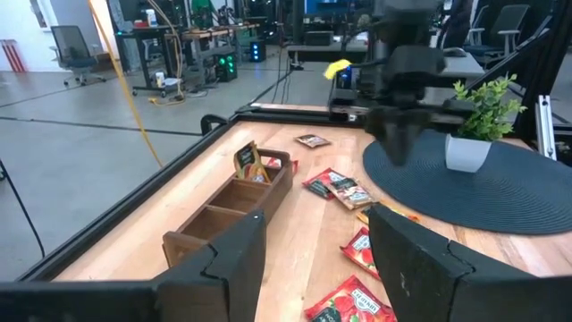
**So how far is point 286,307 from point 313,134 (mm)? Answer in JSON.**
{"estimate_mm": 486}

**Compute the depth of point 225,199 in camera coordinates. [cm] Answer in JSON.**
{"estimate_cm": 43.9}

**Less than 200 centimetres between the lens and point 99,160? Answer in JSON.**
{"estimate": false}

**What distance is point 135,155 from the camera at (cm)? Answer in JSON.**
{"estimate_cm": 249.8}

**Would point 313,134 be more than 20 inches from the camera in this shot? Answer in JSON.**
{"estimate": true}

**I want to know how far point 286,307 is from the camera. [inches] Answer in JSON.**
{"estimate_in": 12.1}

